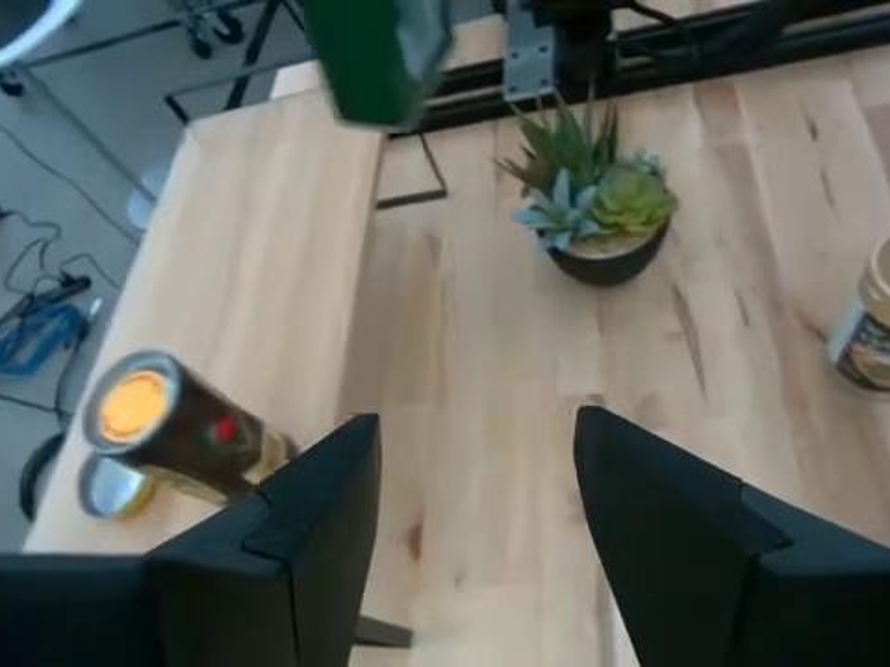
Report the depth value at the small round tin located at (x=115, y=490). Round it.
14 inches
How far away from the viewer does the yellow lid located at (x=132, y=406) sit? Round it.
10 inches
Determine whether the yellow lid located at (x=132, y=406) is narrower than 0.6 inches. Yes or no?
No
